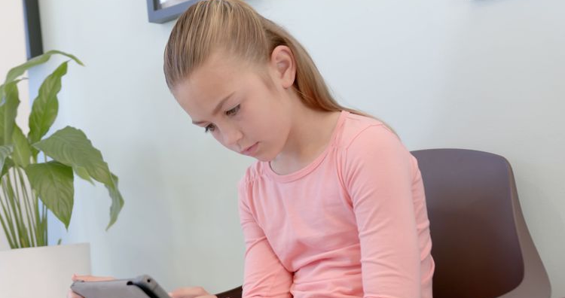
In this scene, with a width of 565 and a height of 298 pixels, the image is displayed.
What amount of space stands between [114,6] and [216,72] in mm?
1089

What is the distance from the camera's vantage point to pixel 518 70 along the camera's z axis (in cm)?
143

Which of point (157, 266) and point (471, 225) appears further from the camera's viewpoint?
point (157, 266)

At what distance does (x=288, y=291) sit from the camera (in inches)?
50.8

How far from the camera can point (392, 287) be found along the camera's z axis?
3.36 ft

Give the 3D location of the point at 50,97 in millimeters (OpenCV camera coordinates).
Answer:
(-553, -123, 1822)

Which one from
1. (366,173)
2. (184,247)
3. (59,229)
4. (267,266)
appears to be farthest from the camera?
(59,229)

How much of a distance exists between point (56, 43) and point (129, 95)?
14.3 inches

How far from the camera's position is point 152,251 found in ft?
6.67

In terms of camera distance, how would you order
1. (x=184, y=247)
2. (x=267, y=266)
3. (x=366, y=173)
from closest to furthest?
(x=366, y=173)
(x=267, y=266)
(x=184, y=247)

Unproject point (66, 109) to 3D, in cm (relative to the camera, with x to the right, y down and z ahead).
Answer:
(-63, -12, 223)

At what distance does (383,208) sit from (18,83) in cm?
148

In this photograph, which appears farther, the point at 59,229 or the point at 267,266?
the point at 59,229

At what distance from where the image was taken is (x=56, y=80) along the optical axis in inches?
72.2

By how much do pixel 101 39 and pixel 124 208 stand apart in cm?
47

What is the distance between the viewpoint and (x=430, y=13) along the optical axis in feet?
5.00

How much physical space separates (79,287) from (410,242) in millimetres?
446

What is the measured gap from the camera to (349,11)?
5.40 ft

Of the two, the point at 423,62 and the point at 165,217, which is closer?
the point at 423,62

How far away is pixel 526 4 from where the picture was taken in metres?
1.42

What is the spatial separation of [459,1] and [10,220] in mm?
1128

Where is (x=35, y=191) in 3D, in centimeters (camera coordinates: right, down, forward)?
(-56, 10, 172)

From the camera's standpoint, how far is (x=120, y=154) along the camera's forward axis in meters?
2.09
